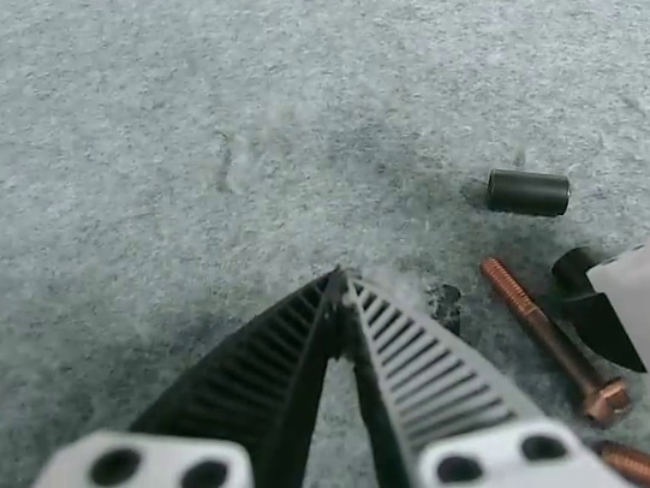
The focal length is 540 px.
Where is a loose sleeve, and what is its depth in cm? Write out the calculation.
Position in the image: (528, 194)
Endpoints: (487, 189), (568, 198)
Span in the image = √((568 - 487)² + (198 - 189)²) = 81 px
Real span ≈ 3.5 cm
Distance = focal length × real span / span in the image = 540 × 3.5 / 81 = 23.3 cm
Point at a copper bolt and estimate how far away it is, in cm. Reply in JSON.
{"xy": [550, 334], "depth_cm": 19.9}
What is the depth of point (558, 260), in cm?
22.1
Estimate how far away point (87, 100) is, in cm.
31.4
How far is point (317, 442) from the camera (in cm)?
18.6
